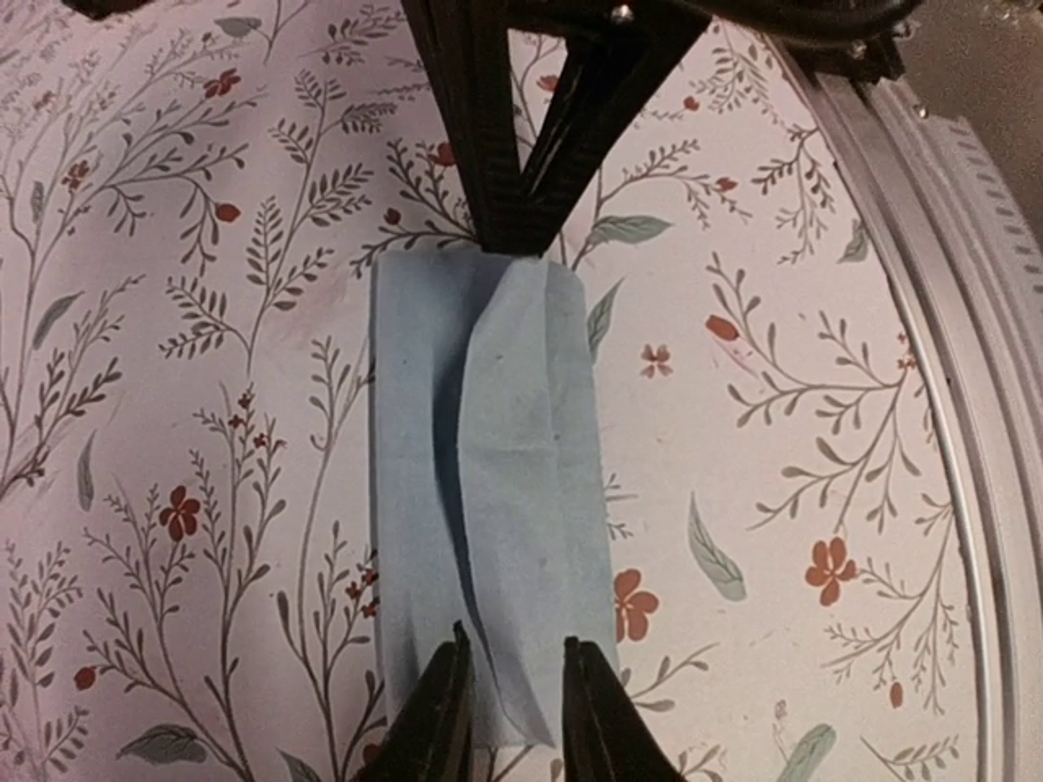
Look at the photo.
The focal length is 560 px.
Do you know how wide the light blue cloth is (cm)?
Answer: 5.9 cm
